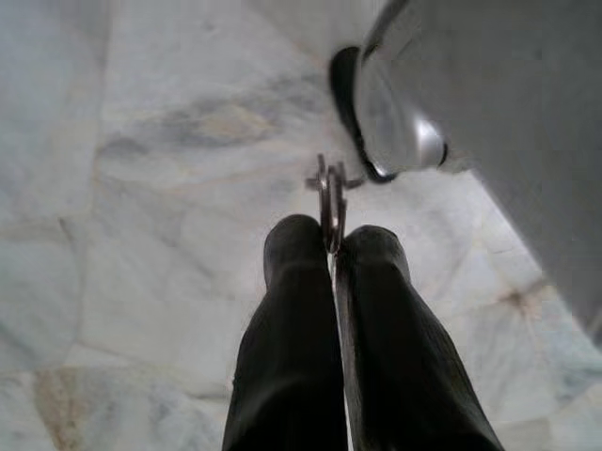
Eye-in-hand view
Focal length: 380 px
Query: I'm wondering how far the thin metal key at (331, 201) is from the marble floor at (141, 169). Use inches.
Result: 23.0 inches
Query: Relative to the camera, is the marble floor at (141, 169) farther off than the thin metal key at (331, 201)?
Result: yes
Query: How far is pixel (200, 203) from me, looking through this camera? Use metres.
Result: 0.629 metres
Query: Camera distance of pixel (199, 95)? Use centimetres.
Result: 56.6 centimetres
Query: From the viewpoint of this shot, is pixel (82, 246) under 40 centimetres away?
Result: no
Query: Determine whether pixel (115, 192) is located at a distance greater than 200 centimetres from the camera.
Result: no
